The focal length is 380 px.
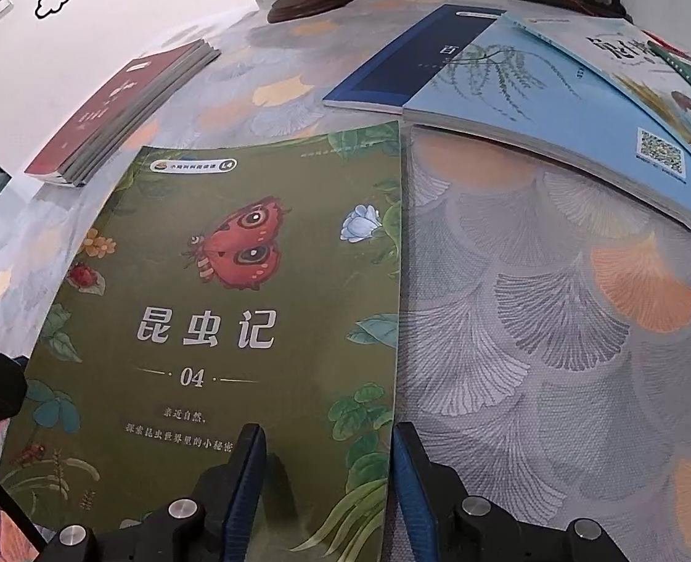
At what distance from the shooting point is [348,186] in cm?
17.4

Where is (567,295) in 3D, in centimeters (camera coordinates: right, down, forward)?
(8.2, 0.3, 12.3)

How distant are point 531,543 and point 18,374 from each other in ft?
0.44

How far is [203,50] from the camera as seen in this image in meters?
0.35

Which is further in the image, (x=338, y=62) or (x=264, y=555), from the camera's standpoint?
(x=338, y=62)

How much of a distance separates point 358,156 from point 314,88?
0.10 metres

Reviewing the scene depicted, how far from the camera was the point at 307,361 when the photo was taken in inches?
5.14

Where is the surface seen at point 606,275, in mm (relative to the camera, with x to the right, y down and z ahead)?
(102, -6, 123)

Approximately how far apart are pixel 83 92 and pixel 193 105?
140.8 centimetres

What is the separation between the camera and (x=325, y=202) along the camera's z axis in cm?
17.1

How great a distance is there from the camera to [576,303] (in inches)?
4.75

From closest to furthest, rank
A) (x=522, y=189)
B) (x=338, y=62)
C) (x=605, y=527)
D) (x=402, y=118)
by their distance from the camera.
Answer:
1. (x=605, y=527)
2. (x=522, y=189)
3. (x=402, y=118)
4. (x=338, y=62)

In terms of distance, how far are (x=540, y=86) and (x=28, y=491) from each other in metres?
0.32

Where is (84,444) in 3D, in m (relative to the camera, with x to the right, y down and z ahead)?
(-0.107, 0.063, 0.117)

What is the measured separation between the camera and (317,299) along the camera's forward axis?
144 millimetres

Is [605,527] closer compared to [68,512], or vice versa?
[605,527]

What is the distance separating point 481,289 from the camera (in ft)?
0.44

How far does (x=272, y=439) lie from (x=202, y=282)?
0.255ft

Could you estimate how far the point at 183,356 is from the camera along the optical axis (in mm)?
139

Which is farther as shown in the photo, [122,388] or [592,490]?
[122,388]

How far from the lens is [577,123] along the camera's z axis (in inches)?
5.93

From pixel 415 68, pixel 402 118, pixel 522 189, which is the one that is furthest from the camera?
pixel 415 68
